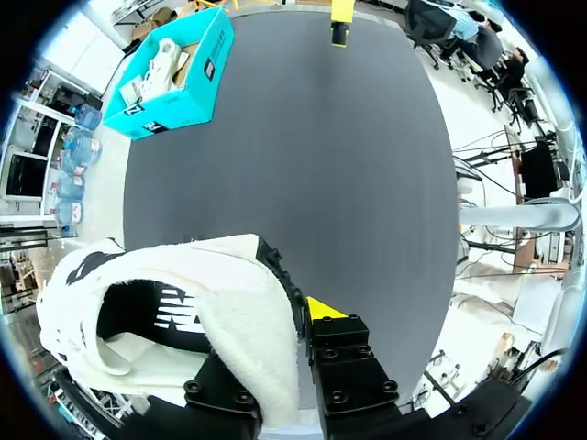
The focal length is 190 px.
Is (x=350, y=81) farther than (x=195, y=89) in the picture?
Yes

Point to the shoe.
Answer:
(244, 302)

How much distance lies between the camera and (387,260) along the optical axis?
412mm

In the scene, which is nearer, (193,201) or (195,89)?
(195,89)

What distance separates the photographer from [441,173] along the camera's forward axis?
0.41 metres

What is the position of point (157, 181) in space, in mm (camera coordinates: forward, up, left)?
(409, 114, 352)

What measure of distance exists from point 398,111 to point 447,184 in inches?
9.65

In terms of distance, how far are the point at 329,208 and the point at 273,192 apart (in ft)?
0.41

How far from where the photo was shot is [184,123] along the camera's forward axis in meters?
0.39

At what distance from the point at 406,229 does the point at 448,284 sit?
0.807ft

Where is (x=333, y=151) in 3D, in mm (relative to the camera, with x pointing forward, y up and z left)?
(408, 164, -93)

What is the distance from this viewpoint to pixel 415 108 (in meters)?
0.41

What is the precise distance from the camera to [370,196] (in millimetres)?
409

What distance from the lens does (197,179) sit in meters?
0.41

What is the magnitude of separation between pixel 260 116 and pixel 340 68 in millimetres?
284

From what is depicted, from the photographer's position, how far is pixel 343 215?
1.346ft

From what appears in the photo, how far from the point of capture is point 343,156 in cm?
40.8
